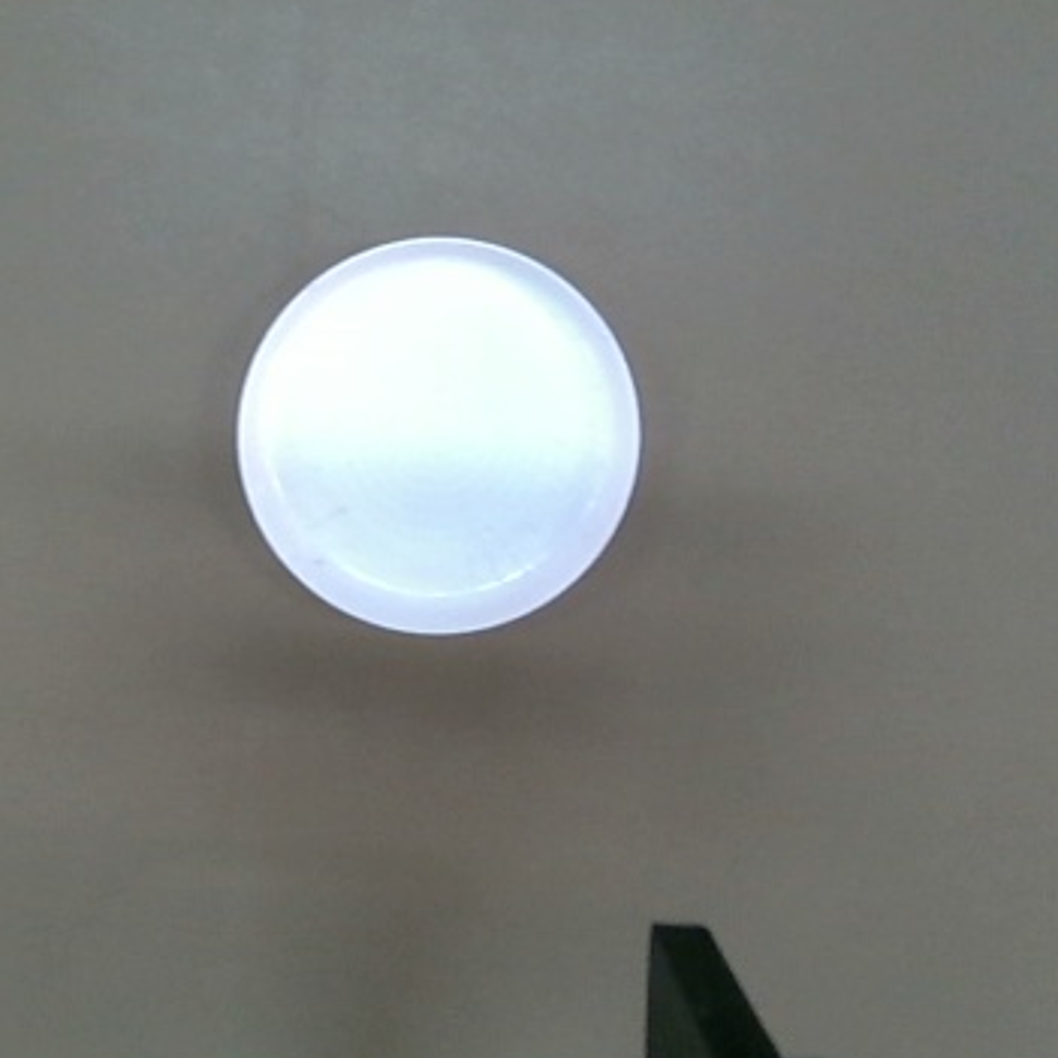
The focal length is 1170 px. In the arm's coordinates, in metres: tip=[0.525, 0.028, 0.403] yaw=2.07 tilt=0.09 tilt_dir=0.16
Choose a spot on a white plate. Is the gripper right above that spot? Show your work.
White plate: pixel (438, 435)
Where the gripper would land: (387, 484)
Gap right in the image ≈ 0.024 m
Gap up in the image ≈ 0.023 m
Image right, in the arm's axes = (cos(yaw), sin(yaw)) = (cos(2.07), sin(2.07)) = (-0.479, 0.878)
Image up, in the arm's axes = (-sin(yaw), cos(yaw)) = (-0.878, -0.479)
Move = gap right · image right + gap up · image up = 0.024 · (-0.479, 0.878) + 0.023 · (-0.878, -0.479) = (-0.032, 0.010) m
Target = tip + move = (0.525, 0.028) + (-0.032, 0.010) = (0.493, 0.038) m
Distance to move = √((-0.032)² + 0.010²) = 0.034 m
Lined up (within 0.02 m)? 0.034 ≥ 0.02, so no
